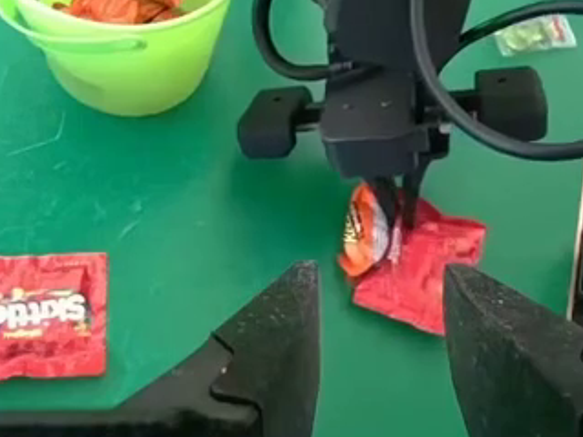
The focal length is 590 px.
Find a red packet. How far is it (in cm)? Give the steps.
Position in the image: (30, 328)
Opposite edges: (29, 257), (32, 376)
Apparent span = √((32 - 29)² + (376 - 257)²) = 119 px
Real span ≈ 6.9 cm
Distance from the camera = focal length · real span / apparent span = 590 · 6.9 / 119 = 34.2 cm
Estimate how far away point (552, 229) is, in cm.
45.2
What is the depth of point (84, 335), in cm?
33.8
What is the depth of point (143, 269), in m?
0.366
